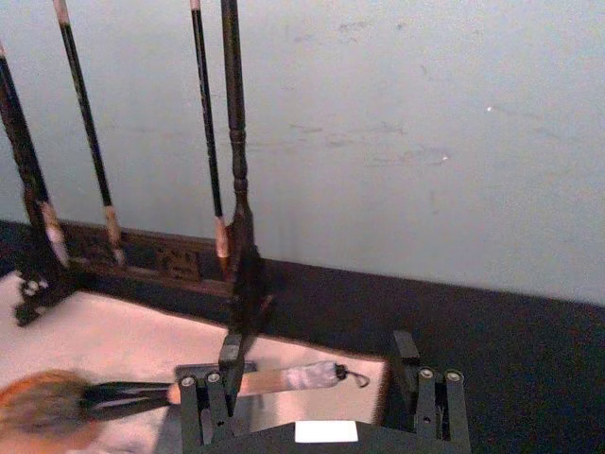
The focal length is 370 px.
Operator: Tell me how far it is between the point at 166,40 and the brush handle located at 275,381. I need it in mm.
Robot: 421 mm
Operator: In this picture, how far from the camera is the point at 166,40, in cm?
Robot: 45.1 cm
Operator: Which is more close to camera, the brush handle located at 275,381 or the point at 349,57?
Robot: the brush handle located at 275,381
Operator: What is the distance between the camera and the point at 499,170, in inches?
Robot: 15.4 in
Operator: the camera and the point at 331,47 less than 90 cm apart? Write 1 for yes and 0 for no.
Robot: 1
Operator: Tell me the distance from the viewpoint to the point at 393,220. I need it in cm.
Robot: 45.2 cm
